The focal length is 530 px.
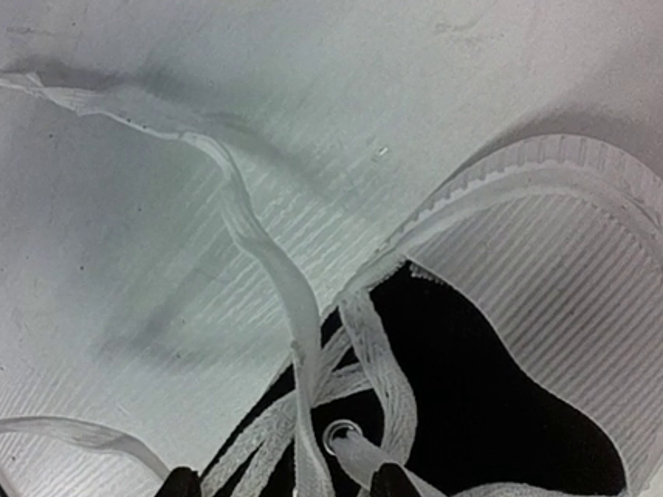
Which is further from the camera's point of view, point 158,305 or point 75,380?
point 75,380

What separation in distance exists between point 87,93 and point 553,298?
179mm

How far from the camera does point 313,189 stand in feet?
0.520

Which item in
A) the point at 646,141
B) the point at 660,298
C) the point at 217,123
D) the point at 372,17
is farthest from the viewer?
the point at 217,123

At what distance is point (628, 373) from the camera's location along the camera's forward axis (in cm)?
9.7

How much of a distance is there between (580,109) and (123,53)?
6.17 inches

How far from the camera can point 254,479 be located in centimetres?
11.2

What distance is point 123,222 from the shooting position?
18.7cm

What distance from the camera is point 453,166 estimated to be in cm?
14.3

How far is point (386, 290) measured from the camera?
0.114m

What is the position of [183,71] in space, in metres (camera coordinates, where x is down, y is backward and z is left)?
(-0.060, -0.170, 0.050)

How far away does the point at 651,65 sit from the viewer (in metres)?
0.120

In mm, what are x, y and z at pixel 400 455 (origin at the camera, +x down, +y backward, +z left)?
(43, -106, -15)

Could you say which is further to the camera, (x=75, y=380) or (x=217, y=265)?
(x=75, y=380)

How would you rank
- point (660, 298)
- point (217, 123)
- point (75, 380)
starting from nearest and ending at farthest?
point (660, 298) < point (217, 123) < point (75, 380)

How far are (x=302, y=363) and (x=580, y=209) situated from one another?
66 millimetres

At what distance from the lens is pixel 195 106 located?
0.170 m

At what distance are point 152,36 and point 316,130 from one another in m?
0.074

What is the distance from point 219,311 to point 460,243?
0.315 ft

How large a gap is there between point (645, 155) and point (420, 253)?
70 millimetres

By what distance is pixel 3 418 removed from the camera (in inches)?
9.32

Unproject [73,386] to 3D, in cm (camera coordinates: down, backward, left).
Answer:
(6.2, -21.0, 11.1)
